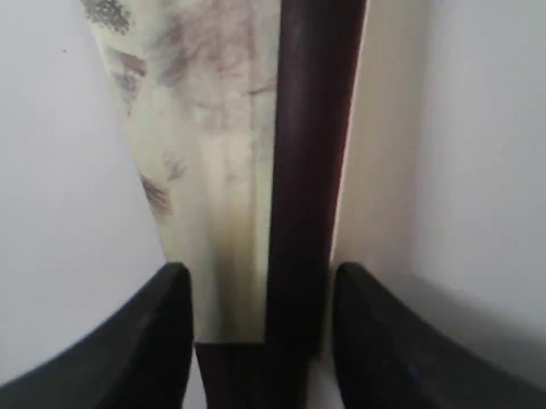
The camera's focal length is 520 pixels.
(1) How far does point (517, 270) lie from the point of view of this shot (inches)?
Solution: Roughly 3.7 in from the viewpoint.
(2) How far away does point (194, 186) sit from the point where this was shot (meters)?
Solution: It's 0.123 m away.
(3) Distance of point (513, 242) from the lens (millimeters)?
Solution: It's 94 mm away.
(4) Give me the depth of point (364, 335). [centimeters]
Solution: Its depth is about 9.3 cm.
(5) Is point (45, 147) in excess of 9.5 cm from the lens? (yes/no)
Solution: Yes.
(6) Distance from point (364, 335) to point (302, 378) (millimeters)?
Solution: ~39 mm
